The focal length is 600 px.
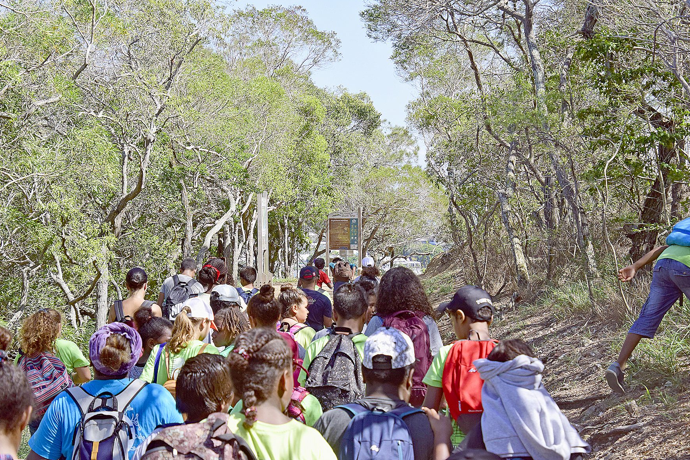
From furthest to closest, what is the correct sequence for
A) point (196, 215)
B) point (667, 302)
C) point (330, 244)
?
point (196, 215) → point (330, 244) → point (667, 302)

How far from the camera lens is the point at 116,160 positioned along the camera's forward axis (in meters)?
14.1

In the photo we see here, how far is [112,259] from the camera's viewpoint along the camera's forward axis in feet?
50.9

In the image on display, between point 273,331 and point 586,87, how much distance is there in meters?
7.70

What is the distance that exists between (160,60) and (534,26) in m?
9.65

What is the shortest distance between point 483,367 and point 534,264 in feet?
35.4

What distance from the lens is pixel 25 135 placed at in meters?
10.9

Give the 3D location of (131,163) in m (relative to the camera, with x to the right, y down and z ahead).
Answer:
(-5.69, -1.78, 16.05)

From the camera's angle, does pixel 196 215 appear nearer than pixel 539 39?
No

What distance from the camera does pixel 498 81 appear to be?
614 inches

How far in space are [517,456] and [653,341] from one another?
4274 millimetres

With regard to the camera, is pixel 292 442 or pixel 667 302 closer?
pixel 292 442

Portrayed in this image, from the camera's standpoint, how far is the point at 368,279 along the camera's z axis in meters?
7.05

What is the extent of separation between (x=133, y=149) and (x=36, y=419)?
13.1m

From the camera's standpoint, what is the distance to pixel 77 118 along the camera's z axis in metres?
13.0

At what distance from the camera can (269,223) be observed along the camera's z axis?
3392 cm

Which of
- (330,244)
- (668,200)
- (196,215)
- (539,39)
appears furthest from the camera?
(196,215)

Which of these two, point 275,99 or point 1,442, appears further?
point 275,99

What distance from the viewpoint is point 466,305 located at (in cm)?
316

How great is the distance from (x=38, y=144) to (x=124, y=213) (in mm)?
6585

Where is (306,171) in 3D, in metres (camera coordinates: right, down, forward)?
(-1.74, -2.68, 27.43)

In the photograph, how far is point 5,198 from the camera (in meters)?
11.6

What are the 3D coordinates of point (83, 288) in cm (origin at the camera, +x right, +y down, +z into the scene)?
(-692, 154, 1591)
